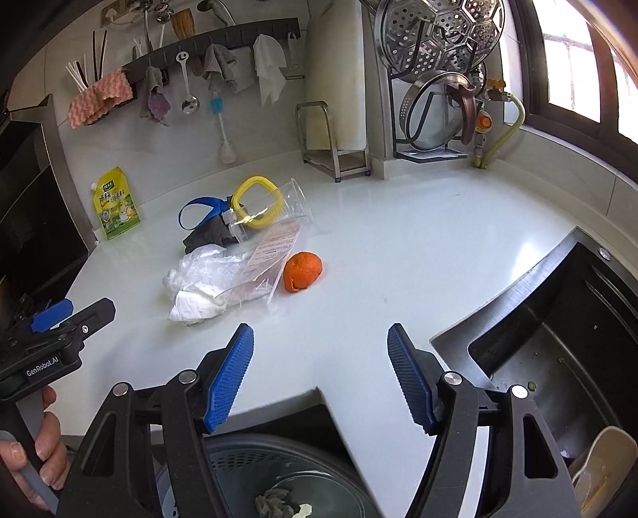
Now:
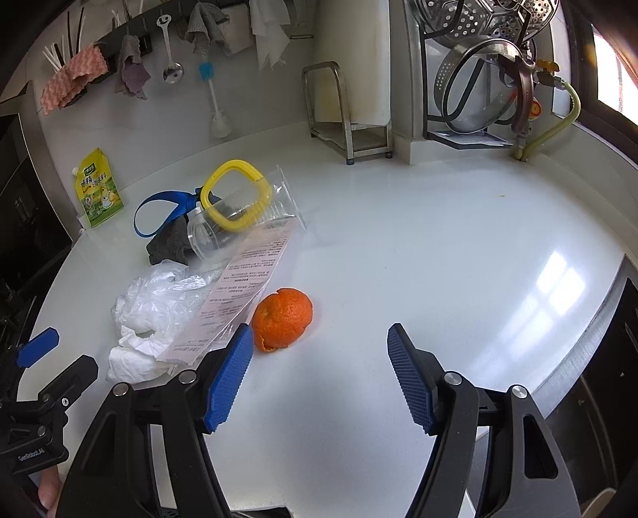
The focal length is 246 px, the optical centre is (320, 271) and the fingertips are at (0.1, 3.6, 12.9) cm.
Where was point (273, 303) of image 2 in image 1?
[298, 257]
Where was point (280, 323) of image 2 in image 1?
[303, 268]
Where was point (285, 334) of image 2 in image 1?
[307, 275]
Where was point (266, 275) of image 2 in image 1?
[288, 247]
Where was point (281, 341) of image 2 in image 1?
[304, 281]
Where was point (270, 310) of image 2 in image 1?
[296, 261]
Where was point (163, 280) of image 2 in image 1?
[210, 255]
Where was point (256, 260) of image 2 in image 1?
[279, 241]
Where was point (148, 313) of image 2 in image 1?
[202, 274]
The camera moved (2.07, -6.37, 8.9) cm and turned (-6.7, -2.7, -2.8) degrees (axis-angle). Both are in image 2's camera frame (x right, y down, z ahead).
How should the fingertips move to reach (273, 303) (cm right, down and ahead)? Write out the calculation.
Same point in image 1: (298, 257)
Lens distortion: small
Corrected for the turn = (298, 257) rotated by (6.7, 2.7, 2.8) degrees = (311, 227)
Disparity in y = 227 − 303 = -76 px
Pixels from centre = 227 − 271 = -44 px
Depth = (focal length × move down − pixels from centre × move ahead) / disparity = (246 × (-6.37) − (-44) × 8.9) / (-76) = (-1567.02 − (-391.6)) / (-76) = -1175.42 / (-76) = 15.5 cm
Right of the camera = (x − centre x) × depth / focal length = (273 − 320) × 15.5 / 246 = -3.0 cm
Down from the camera = (y − centre y) × depth / focal length = (303 − 271) × 15.5 / 246 = 2.0 cm
From the fingertips = (right, down, depth) − fingertips = (-3.0, 2.0, 15.5) − (0.1, 3.6, 12.9) = (-3.1, -1.6, 2.6) cm
If I closed now, would that point be between the fingertips? no
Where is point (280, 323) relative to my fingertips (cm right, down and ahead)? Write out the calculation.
Same point in image 1: (303, 268)
Lens distortion: small
Corrected for the turn = (303, 268) rotated by (6.7, 2.7, 2.8) degrees = (315, 239)
Disparity in y = 239 − 323 = -84 px
Pixels from centre = 239 − 271 = -32 px
Depth = (focal length × move down − pixels from centre × move ahead) / disparity = (246 × (-6.37) − (-32) × 8.9) / (-84) = (-1567.02 − (-284.8)) / (-84) = -1282.22 / (-84) = 15.3 cm
Right of the camera = (x − centre x) × depth / focal length = (280 − 320) × 15.3 / 246 = -2.5 cm
Down from the camera = (y − centre y) × depth / focal length = (323 − 271) × 15.3 / 246 = 3.2 cm
From the fingertips = (right, down, depth) − fingertips = (-2.5, 3.2, 15.3) − (0.1, 3.6, 12.9) = (-2.6, -0.4, 2.4) cm
If I closed now, would that point be between the fingertips? no
